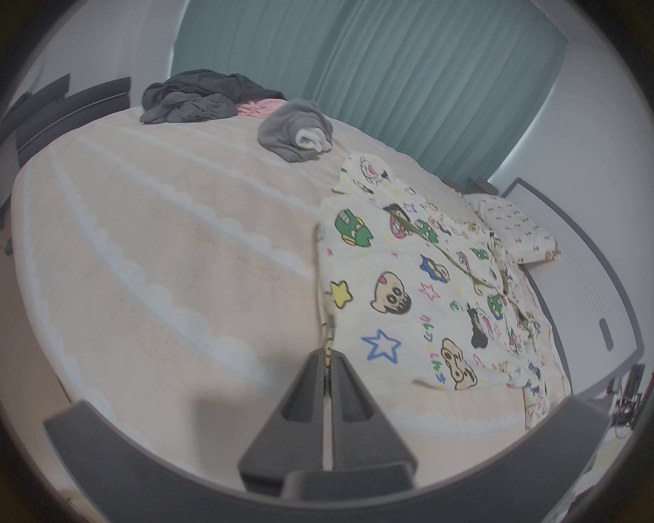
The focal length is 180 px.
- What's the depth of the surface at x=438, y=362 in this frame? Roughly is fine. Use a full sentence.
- Looking through the camera, the surface at x=438, y=362 is about 11 centimetres away.
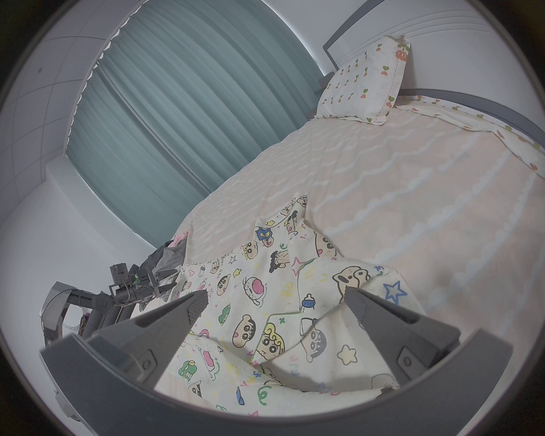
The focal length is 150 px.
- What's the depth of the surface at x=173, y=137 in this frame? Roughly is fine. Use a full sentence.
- Looking through the camera, the surface at x=173, y=137 is about 124 centimetres away.
